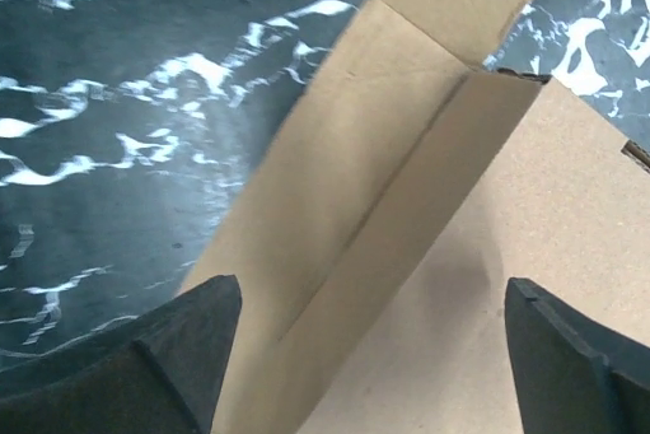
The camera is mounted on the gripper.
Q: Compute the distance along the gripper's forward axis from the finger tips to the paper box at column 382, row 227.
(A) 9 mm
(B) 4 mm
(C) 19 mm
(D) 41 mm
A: (D) 41 mm
